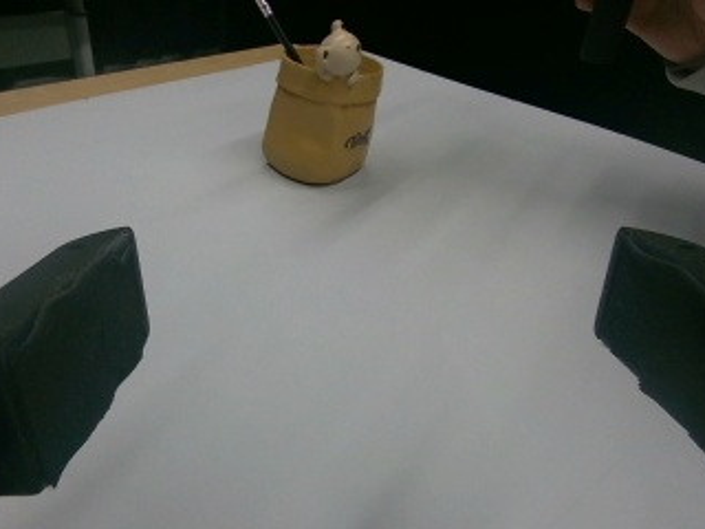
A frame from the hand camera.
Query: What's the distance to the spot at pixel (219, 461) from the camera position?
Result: That's 6.8 in.
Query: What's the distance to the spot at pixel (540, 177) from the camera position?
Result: That's 17.1 in.
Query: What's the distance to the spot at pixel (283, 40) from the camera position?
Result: That's 12.9 in.
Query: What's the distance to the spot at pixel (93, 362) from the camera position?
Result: That's 2.7 in.
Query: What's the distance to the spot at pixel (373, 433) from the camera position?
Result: That's 7.6 in.
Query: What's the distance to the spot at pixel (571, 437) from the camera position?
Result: That's 8.3 in.
